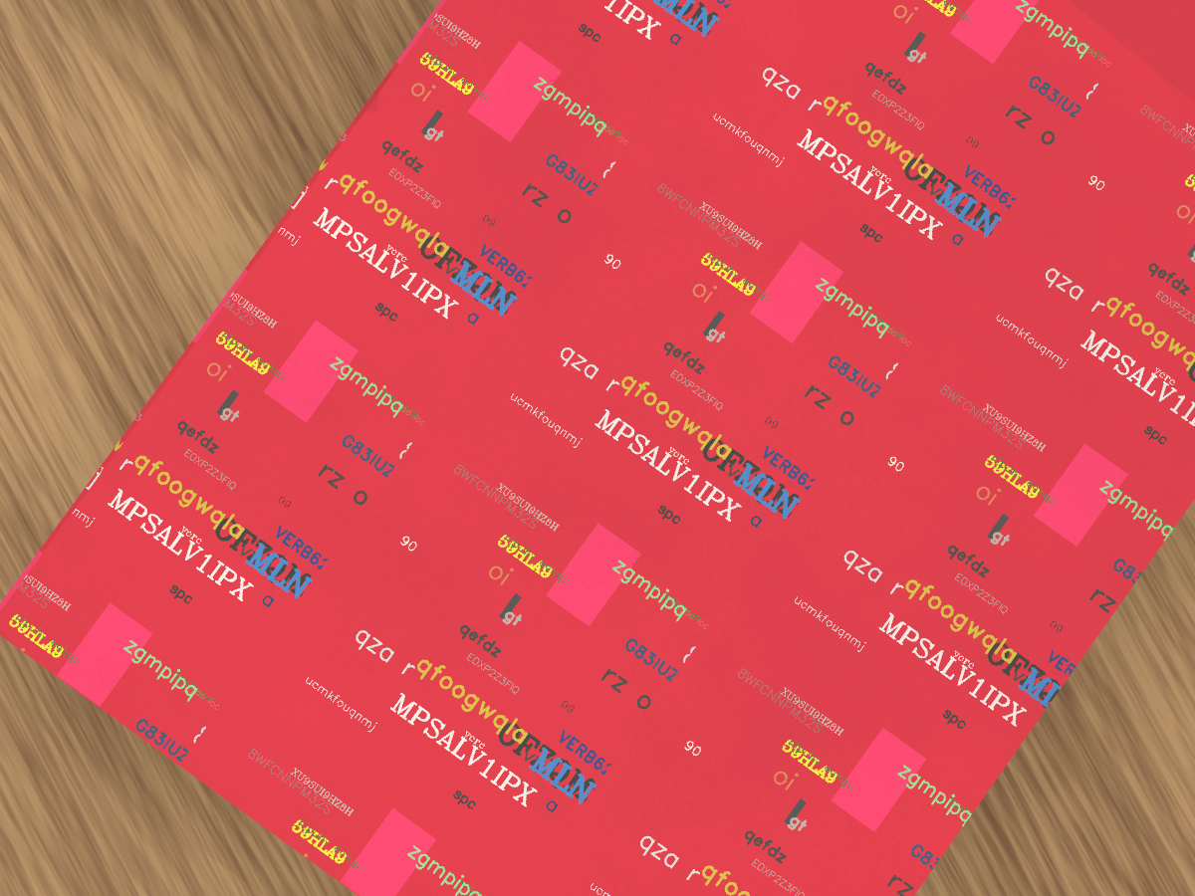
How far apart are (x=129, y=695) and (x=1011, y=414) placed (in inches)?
6.60

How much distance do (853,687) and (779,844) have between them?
0.031m

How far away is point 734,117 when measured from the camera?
0.516 meters

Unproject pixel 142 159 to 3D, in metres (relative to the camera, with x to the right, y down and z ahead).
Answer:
(-0.087, -0.055, 0.537)

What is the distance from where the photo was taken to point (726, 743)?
1.669ft

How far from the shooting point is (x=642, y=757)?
20.02 inches

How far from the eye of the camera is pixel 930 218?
51.4 centimetres

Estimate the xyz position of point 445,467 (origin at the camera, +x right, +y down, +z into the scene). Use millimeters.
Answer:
(-28, 4, 512)

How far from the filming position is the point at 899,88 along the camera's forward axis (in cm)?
51.6

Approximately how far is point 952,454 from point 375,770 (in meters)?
0.119

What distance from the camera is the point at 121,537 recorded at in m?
0.511

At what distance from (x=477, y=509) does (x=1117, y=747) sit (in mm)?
129

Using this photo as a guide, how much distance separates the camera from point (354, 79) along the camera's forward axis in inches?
21.17

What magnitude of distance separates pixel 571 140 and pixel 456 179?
22mm

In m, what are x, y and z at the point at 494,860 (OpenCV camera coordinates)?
(-0.019, 0.074, 0.507)

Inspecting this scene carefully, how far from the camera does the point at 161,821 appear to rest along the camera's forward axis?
0.529 m

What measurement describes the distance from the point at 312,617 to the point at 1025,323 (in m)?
0.140

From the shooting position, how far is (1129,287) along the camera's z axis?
51.4cm
